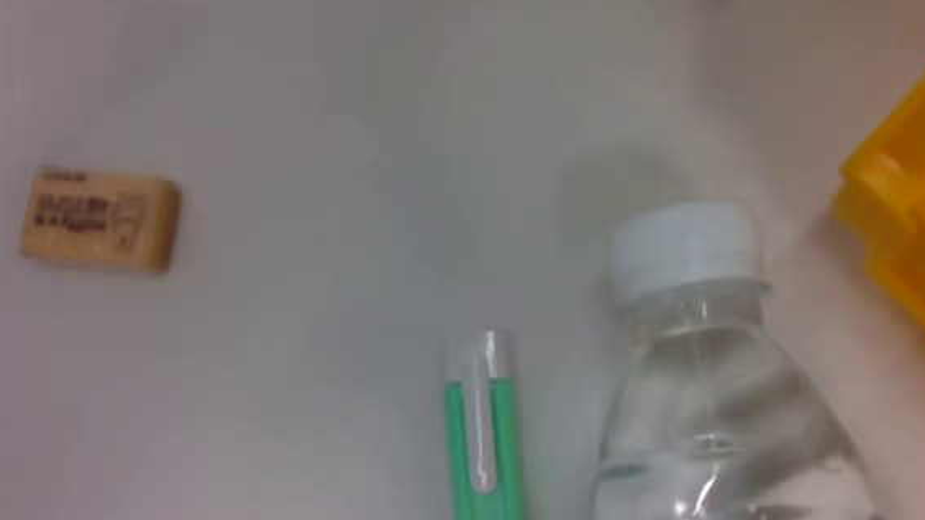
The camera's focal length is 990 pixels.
estimated 3D distance, the bottle at (737,474) to the eraser at (102,220)	16 centimeters
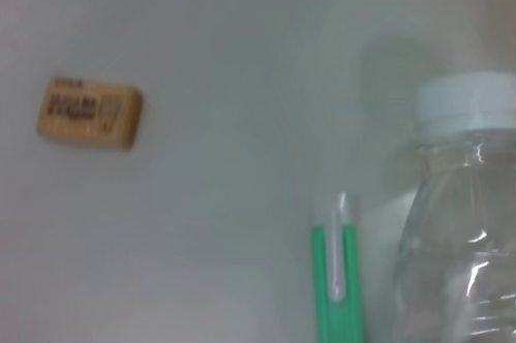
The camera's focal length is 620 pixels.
estimated 3D distance, the eraser at (89,113) to the bottle at (496,291)	15 centimeters
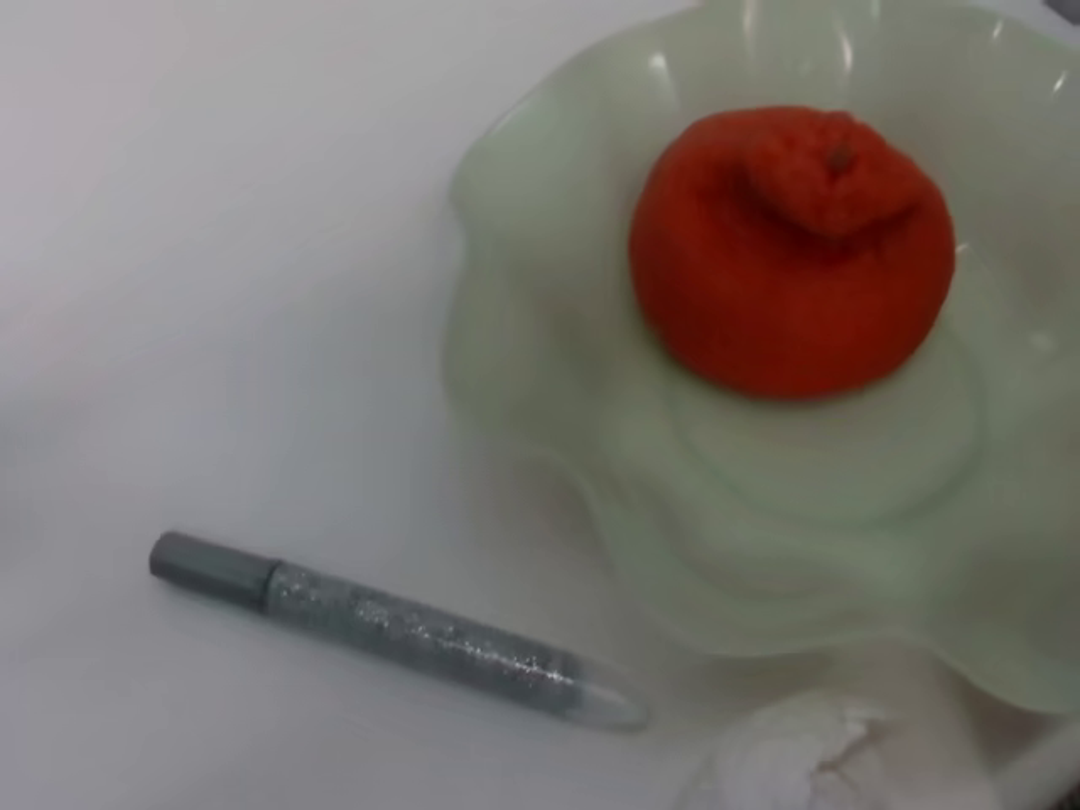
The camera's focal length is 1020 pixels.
estimated 3D distance, the pale-green fruit plate at (557,338) to the glitter glue pen at (390,625)	9 centimeters
